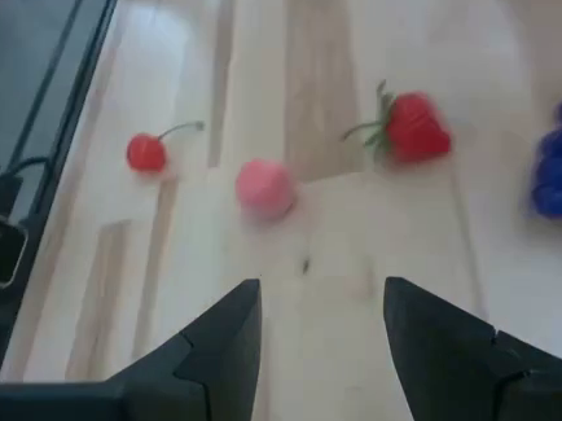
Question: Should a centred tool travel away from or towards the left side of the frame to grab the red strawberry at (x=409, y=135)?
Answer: away from

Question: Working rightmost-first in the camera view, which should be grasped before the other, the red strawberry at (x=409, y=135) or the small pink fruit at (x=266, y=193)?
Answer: the red strawberry

